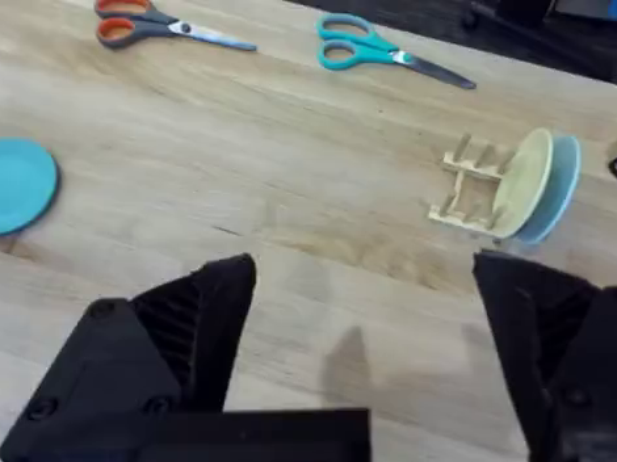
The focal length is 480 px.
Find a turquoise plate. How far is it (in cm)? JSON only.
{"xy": [4, 179], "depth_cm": 53.0}
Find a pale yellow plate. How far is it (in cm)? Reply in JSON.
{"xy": [523, 183], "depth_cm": 46.8}
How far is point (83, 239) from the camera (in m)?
0.515
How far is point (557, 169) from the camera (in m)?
0.453
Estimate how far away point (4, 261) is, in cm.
50.5
